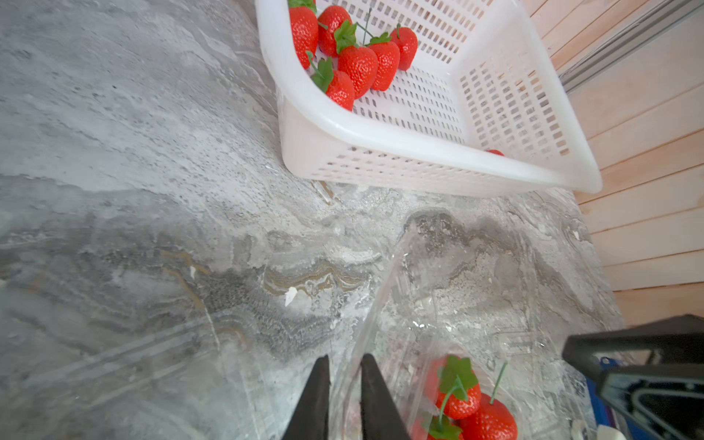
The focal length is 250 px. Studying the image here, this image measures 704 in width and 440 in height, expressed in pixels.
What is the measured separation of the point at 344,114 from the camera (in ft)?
0.355

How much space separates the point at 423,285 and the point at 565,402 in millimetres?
238

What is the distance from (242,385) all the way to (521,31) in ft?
1.412

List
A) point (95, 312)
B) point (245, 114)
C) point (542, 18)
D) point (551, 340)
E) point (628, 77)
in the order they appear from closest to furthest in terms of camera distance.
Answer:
point (95, 312) → point (245, 114) → point (551, 340) → point (542, 18) → point (628, 77)

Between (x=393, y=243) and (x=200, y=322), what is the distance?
0.160 meters

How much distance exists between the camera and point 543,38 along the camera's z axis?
50.0 centimetres

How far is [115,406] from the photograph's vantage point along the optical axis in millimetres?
112

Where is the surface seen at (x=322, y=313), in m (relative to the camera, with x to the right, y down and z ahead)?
(-0.022, 0.063, 0.176)

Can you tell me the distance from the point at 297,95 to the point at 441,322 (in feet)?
0.710

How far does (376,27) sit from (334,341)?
0.312 metres

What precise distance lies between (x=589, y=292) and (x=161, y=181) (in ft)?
1.939

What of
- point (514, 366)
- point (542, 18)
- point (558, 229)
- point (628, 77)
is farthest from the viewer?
point (628, 77)

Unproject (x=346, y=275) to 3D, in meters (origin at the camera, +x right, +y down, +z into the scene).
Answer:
(-0.005, 0.041, 0.196)

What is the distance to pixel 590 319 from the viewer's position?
1.273 feet

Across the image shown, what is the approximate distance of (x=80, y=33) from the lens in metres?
0.155

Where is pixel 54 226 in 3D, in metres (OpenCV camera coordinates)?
(-0.151, 0.003, 0.121)

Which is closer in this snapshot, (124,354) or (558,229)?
(124,354)

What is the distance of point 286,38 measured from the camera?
0.329 feet

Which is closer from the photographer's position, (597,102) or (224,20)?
(224,20)

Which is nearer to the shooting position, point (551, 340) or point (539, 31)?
point (551, 340)

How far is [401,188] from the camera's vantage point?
0.823ft

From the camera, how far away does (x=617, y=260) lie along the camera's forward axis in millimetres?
534

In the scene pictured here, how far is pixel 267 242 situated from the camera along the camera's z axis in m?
0.173
